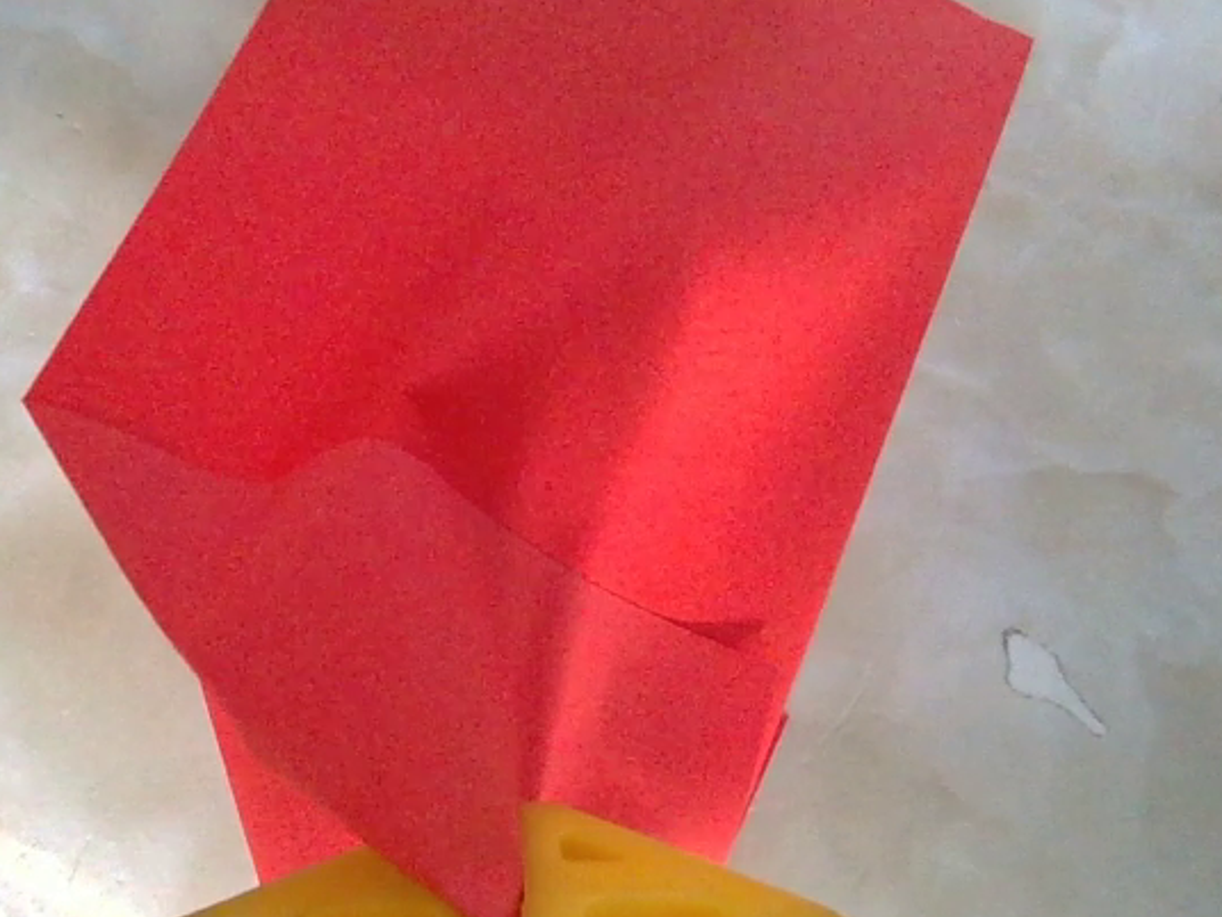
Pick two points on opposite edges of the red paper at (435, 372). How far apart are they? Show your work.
Actual size: about 10.6 cm
Edge pixels: (119, 254), (849, 527)
Apparent size = sqrt((849 - 119)^2 + (527 - 254)^2) = 779 px
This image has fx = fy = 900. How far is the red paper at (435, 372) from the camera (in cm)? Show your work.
Distance from the camera = focal length * actual size / apparent size = 900 * 10.6 / 779 = 12.2 cm
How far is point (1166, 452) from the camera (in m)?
0.118
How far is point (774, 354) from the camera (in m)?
0.118
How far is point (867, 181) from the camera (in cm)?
12.1
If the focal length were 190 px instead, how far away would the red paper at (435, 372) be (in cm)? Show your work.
Distance from the camera = focal length * actual size / apparent size = 190 * 10.6 / 779 = 2.6 cm
